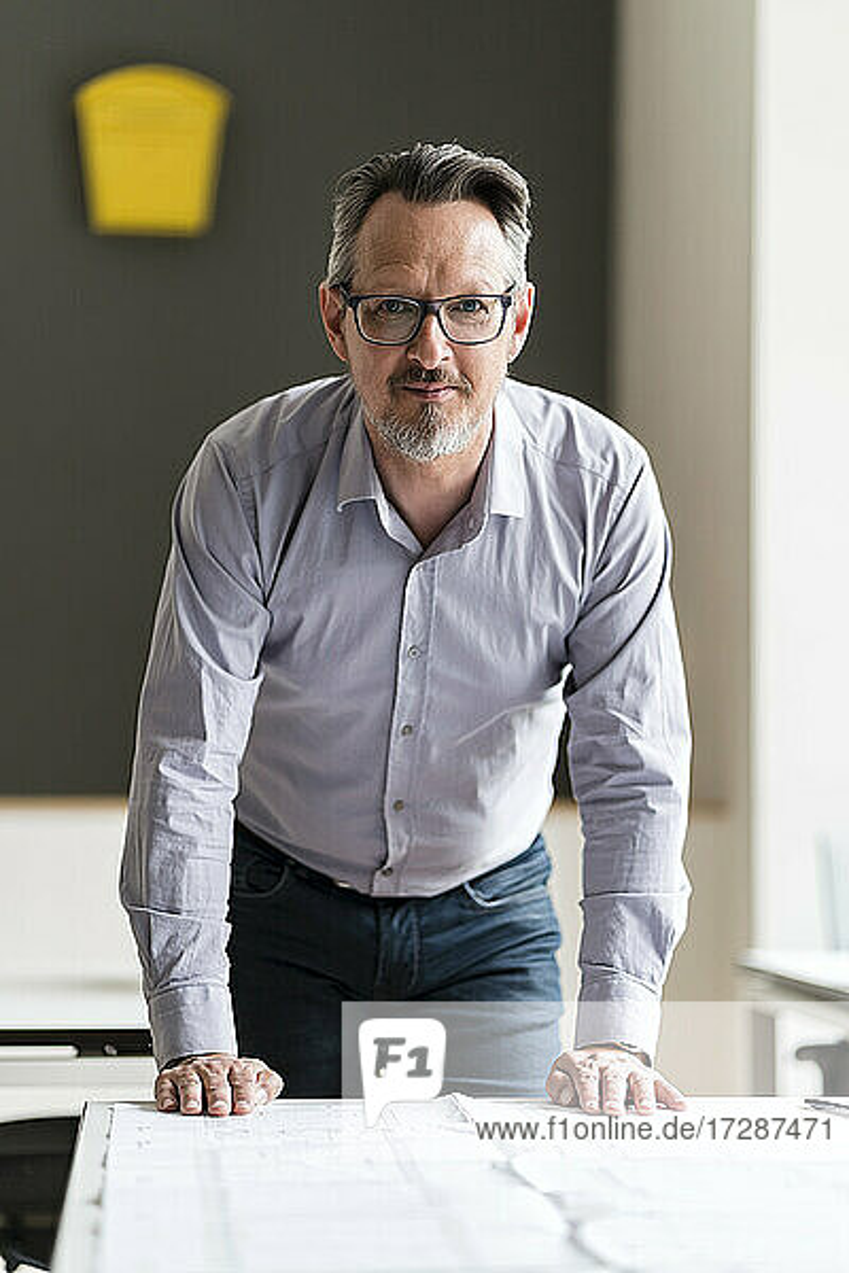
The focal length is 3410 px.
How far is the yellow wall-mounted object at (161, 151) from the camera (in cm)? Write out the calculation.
Edge pixels: (151, 65), (151, 236)
Physical size ≈ 21.7 cm
Apparent size = 236 - 65 = 171 px
Depth = focal length · physical size / apparent size = 3410 · 21.7 / 171 = 432.7 cm
